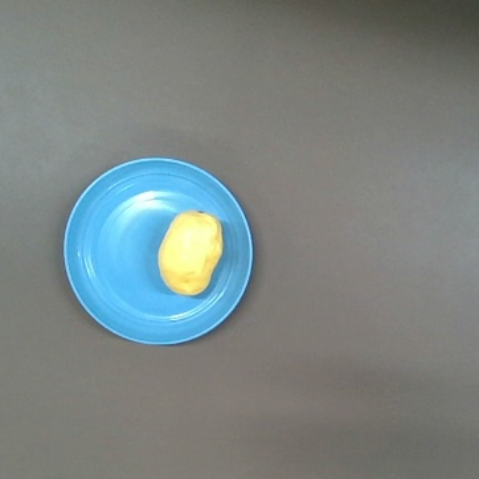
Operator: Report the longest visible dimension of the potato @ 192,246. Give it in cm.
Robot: ~8.8 cm
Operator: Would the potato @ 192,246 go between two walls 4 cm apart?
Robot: no
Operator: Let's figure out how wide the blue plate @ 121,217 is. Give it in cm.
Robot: ~19.8 cm
